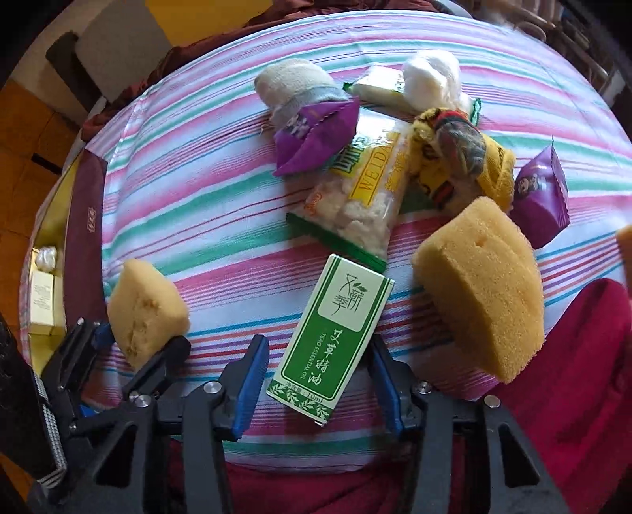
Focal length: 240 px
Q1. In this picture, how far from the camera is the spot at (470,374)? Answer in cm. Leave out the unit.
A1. 11.0

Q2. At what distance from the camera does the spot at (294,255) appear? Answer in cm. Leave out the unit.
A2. 14.4

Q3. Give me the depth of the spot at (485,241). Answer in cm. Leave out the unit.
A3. 6.5

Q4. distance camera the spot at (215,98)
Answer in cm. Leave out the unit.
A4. 20.0

